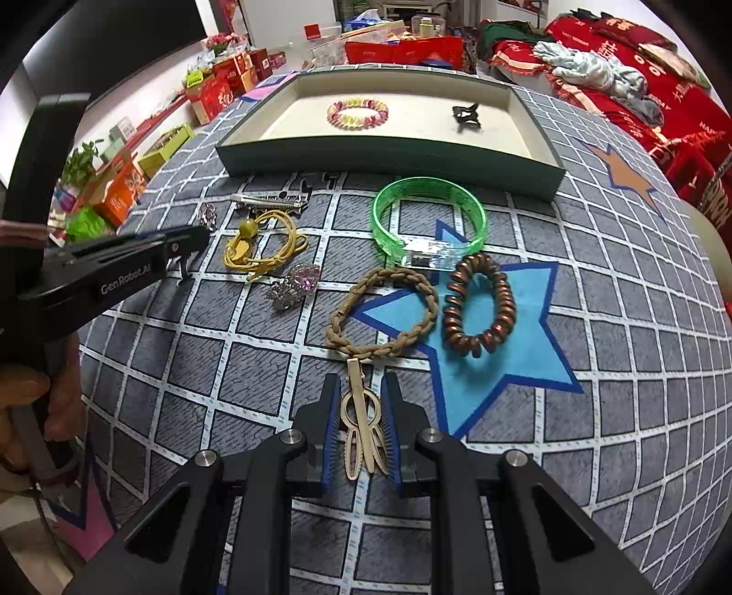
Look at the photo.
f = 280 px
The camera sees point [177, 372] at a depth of 14.5 centimetres.
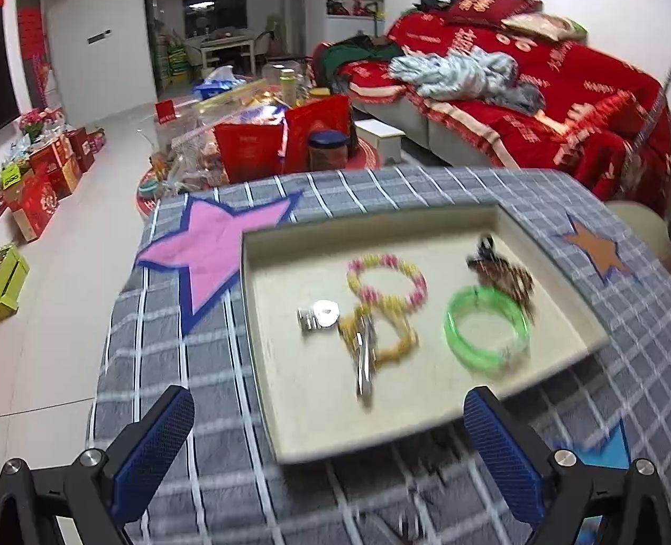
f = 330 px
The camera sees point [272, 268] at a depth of 30.8 centimetres.
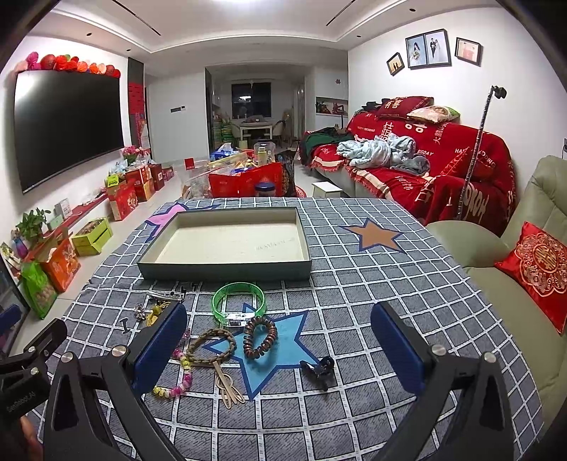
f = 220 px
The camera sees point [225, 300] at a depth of 30.2 centimetres.
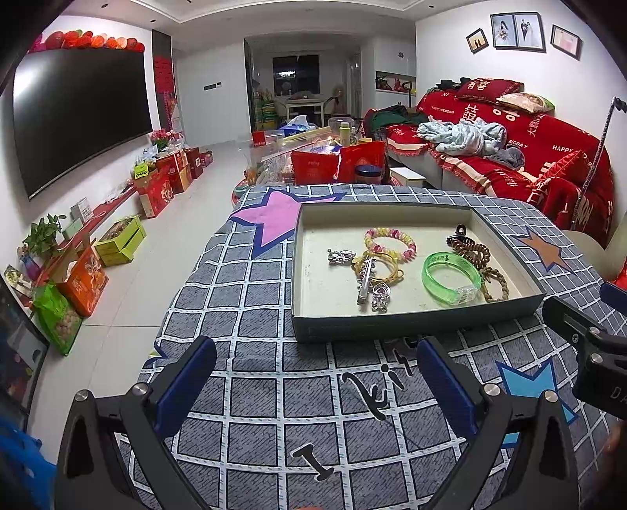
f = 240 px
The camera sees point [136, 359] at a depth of 75.6 centimetres.
